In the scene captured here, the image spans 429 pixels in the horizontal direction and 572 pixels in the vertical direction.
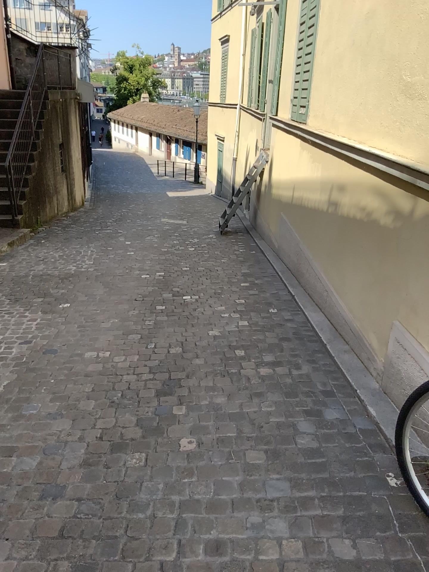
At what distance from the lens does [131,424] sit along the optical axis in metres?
2.51

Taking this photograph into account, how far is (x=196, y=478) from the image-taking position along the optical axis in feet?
6.90

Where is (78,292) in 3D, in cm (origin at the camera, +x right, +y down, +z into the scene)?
(-139, 8, 483)

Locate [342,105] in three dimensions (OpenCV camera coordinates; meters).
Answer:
(0.95, -1.35, 3.60)

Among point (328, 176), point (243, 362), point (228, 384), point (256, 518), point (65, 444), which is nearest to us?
point (256, 518)

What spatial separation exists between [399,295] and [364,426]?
2.44 feet

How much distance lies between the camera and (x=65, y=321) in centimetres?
404

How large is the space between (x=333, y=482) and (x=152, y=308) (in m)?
2.63

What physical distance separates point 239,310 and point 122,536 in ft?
8.77

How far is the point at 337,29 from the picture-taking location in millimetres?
3684

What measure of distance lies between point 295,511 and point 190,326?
2.17m

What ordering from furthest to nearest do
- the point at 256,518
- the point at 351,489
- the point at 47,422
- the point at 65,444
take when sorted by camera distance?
the point at 47,422
the point at 65,444
the point at 351,489
the point at 256,518

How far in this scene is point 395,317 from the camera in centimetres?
267

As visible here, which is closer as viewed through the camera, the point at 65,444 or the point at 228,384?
the point at 65,444

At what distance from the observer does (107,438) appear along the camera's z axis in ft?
7.87

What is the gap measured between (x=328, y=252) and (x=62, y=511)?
2885 mm

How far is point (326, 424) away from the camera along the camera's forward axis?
2.49 meters

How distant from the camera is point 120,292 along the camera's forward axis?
15.9 ft

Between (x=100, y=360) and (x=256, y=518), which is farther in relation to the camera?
(x=100, y=360)

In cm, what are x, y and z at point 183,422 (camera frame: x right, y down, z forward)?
(-17, 73, 253)

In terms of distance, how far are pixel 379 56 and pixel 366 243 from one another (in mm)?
1165

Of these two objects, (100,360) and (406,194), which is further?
(100,360)

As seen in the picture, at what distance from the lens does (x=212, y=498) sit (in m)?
1.99
